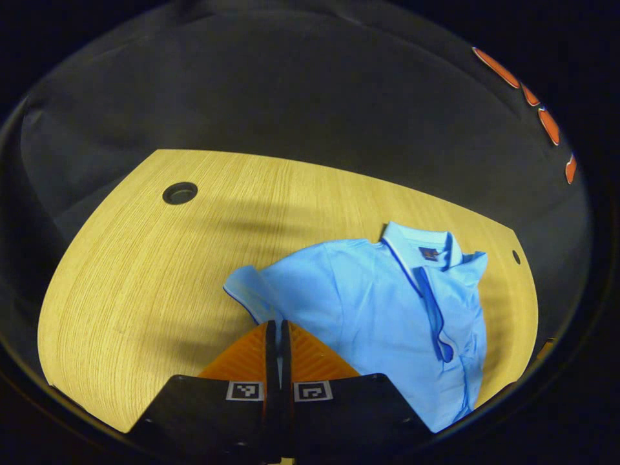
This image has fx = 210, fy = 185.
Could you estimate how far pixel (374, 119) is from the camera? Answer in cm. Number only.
26.7
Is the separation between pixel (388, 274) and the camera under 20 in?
Yep
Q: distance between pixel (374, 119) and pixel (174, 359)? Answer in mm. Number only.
432
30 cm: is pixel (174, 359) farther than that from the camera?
Nope
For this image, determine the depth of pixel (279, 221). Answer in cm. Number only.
27.1
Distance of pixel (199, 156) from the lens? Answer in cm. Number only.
33.7
